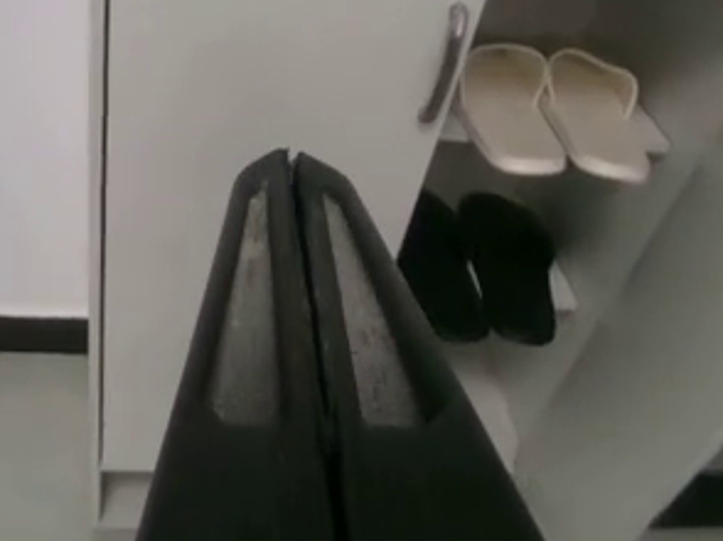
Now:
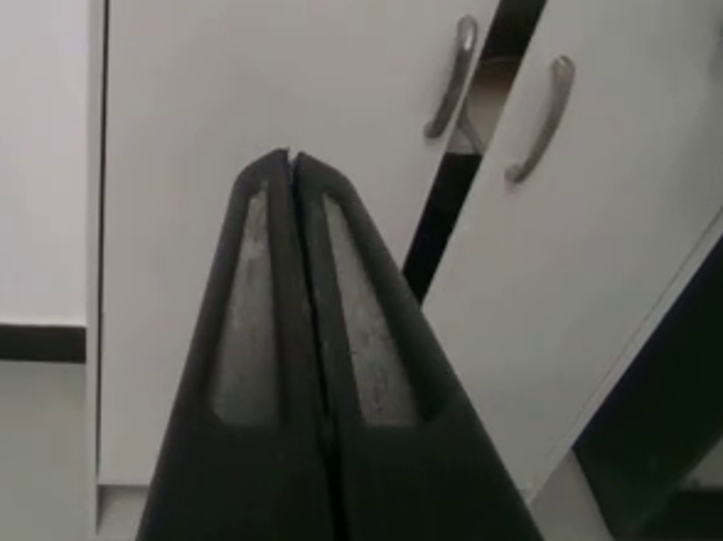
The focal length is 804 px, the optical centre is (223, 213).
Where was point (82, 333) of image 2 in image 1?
[84, 324]
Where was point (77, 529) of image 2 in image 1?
[80, 517]
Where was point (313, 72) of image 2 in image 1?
[310, 60]
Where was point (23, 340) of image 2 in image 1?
[27, 332]
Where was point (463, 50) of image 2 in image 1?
[454, 37]
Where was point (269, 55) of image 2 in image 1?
[266, 43]
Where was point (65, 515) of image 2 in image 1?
[69, 504]
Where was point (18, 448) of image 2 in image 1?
[22, 439]
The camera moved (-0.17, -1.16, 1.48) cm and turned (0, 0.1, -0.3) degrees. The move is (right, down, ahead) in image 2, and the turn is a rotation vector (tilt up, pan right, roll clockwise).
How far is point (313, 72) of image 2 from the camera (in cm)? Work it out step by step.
Match in image 1: (310, 60)
Lens distortion: small
Without the rotation = (310, 60) rotated by (0, -0.1, 0.3) degrees = (309, 60)
Parallax in y = 60 - 72 = -12 px
Pixels from centre = 60 - 213 = -153 px
Depth = (focal length * move down - pixels from centre * move ahead) / parallax = (804 * (-1.16) - (-153) * 1.48) / (-12) = (-932.64 - (-226.44)) / (-12) = -706.2 / (-12) = 58.9 cm
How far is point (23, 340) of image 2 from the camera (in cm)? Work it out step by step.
Match in image 1: (27, 332)
Lens distortion: small
Without the rotation = (27, 332) rotated by (0, -0.1, 0.3) degrees = (25, 331)
Parallax in y = 331 - 340 = -9 px, too small to triangulate
Depth: about 123.7 cm
